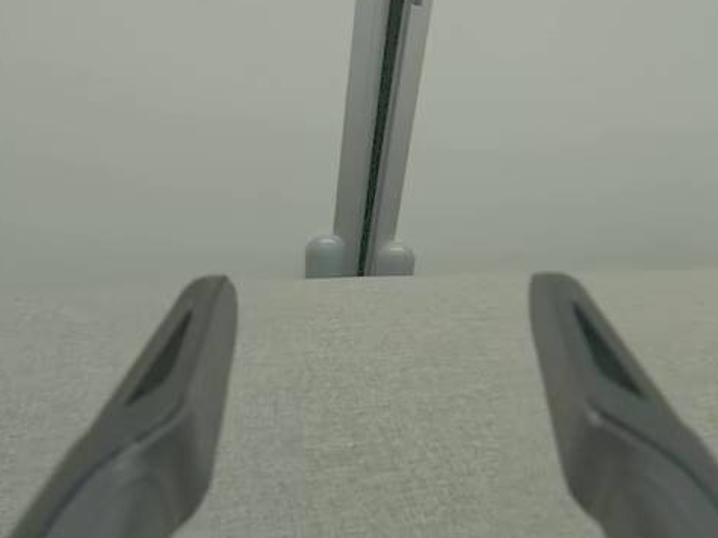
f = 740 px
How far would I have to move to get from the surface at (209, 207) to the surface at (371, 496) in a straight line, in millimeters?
Estimated: 483 mm.
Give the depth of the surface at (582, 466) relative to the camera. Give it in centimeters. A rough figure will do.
I'd say 8 cm.
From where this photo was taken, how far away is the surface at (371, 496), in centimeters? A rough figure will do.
26 cm from the camera.
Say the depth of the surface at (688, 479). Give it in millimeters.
Around 70 mm.
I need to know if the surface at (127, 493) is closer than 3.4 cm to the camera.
Nope.
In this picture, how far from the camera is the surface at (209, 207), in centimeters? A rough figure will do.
It's about 70 cm away.
